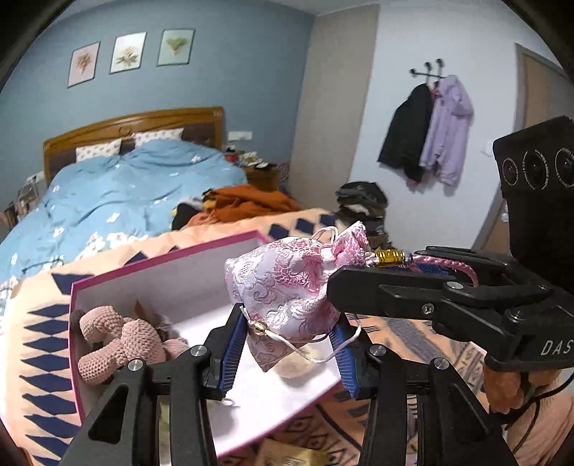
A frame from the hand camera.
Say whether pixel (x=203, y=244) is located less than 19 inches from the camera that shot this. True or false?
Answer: true
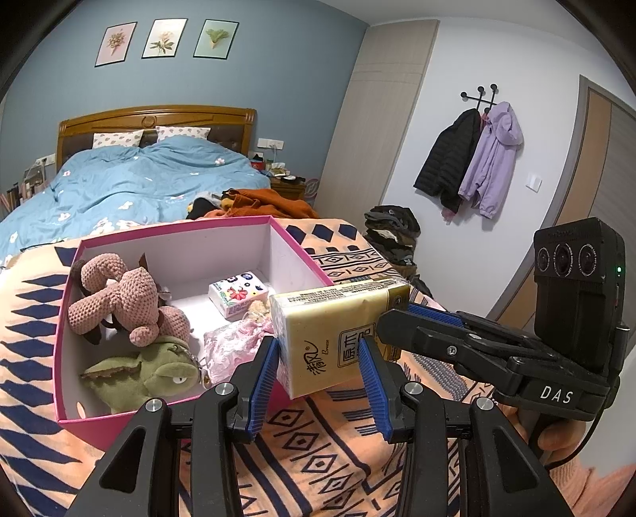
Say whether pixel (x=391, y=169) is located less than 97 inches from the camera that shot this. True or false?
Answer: true
